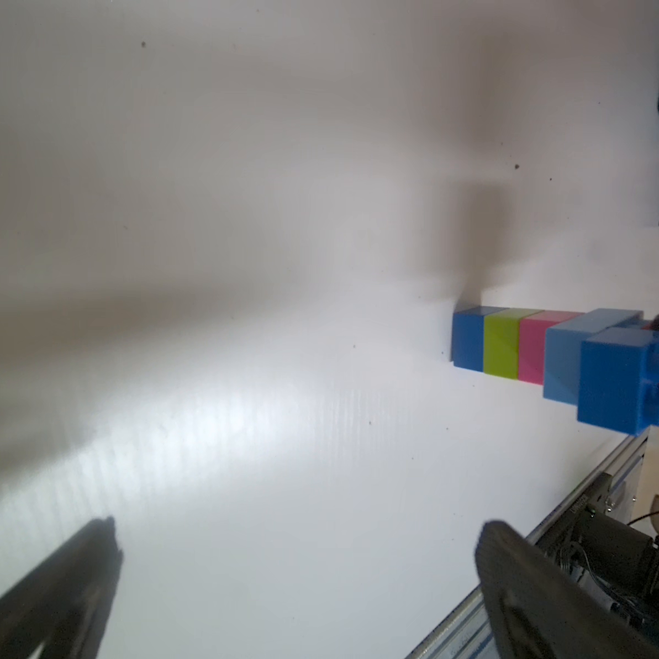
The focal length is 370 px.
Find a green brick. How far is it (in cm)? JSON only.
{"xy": [500, 323], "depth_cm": 20.0}
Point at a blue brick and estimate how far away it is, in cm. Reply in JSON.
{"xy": [567, 335], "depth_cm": 16.6}
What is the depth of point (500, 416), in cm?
28.2
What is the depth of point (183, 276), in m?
0.125
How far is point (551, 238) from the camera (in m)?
0.277
